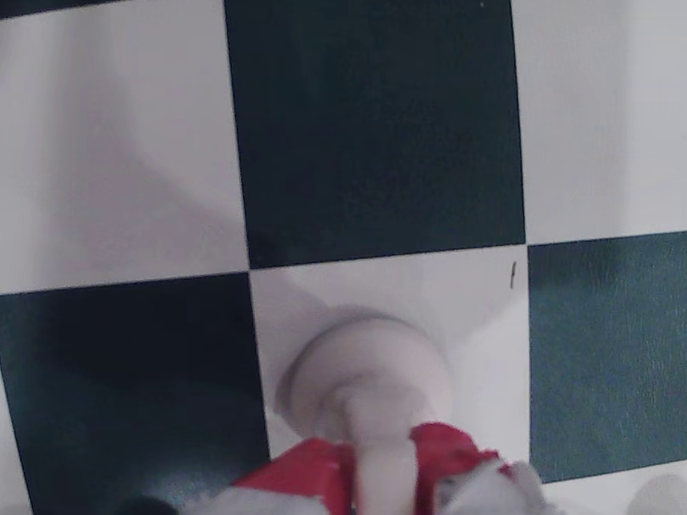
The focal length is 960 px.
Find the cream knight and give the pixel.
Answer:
(371, 382)

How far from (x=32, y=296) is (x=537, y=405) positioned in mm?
73

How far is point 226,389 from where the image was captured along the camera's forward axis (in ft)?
0.43

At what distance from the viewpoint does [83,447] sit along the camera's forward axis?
0.430ft

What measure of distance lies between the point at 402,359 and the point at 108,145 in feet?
0.16

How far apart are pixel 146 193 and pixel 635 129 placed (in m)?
0.07

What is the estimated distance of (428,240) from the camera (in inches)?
4.98

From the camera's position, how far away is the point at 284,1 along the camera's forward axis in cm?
11.7

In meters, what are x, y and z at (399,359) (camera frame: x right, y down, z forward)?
(0.007, 0.013, 0.125)

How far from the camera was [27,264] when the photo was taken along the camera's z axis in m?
0.12

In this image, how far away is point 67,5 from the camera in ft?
0.38

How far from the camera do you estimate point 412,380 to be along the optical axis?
126 mm

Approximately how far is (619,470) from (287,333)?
55 mm

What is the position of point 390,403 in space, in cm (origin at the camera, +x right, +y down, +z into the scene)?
(0.6, 1.9, 12.1)

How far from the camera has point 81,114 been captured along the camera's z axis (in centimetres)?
11.9
